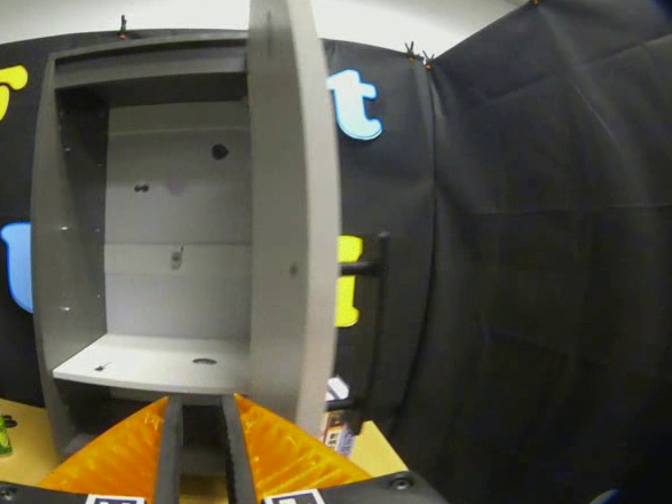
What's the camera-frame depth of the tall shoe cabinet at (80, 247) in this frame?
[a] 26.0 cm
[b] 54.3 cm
b
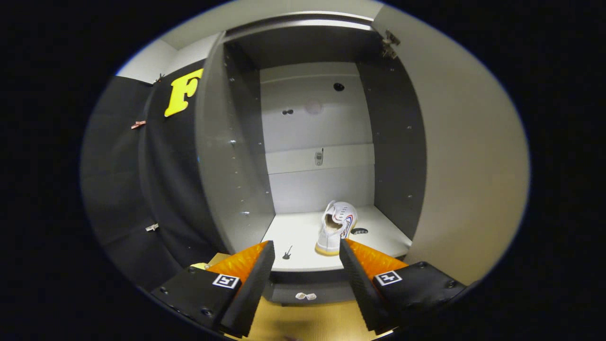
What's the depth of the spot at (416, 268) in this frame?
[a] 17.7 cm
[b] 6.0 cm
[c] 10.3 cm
b
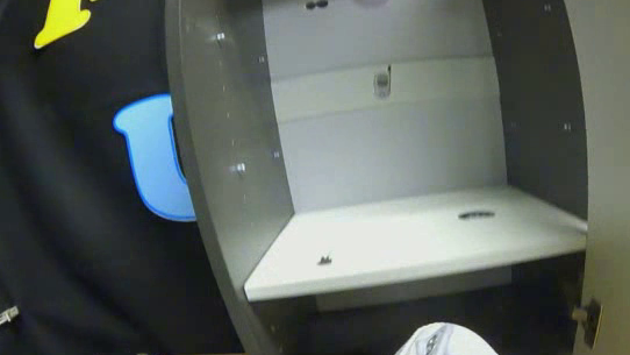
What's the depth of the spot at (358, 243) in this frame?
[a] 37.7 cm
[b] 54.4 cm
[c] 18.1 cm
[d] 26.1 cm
a
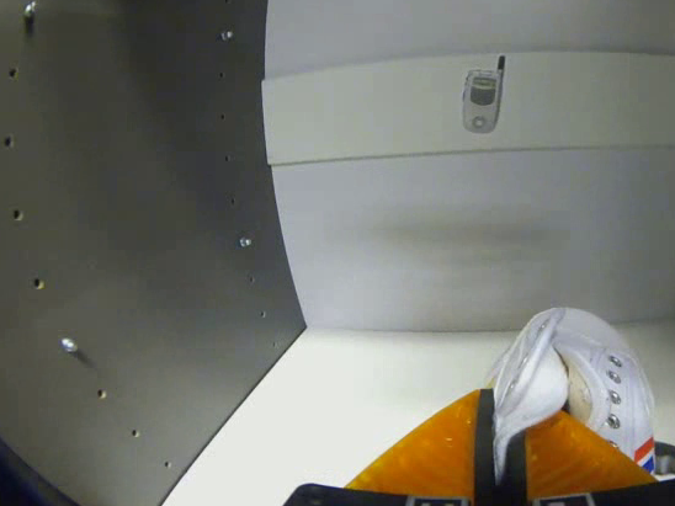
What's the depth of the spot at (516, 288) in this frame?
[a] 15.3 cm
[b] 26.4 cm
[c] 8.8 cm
b
